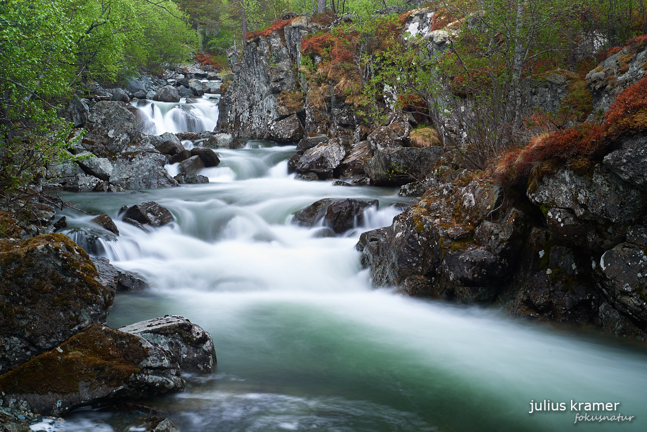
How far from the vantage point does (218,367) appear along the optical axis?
535 cm

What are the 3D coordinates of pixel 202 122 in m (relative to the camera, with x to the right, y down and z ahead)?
(-9.28, -7.15, 30.14)

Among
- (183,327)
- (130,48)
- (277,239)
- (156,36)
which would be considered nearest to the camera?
(183,327)

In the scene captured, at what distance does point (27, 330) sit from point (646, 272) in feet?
24.9

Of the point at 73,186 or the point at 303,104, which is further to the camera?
the point at 303,104

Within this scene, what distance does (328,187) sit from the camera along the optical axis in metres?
16.7

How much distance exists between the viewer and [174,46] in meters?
40.8

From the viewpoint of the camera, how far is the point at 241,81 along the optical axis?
95.7ft

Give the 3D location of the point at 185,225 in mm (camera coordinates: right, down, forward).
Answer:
(-4481, 294, 12734)

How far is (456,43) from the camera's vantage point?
12039 mm

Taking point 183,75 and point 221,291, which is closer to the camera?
point 221,291

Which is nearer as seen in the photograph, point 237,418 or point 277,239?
point 237,418

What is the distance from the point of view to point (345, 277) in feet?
32.1

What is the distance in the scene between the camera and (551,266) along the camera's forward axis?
6609mm

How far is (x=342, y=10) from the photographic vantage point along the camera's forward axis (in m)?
28.5

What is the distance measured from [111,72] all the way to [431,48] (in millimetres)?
19148

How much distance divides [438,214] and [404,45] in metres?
14.7

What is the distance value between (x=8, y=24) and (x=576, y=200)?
1140 cm

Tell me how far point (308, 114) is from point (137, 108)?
1245 cm

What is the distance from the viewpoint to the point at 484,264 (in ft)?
23.1

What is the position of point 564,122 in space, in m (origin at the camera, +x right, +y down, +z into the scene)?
(4.47, -1.73, 7.29)

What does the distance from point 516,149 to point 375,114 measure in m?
5.83

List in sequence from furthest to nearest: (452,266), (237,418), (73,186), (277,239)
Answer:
1. (73,186)
2. (277,239)
3. (452,266)
4. (237,418)
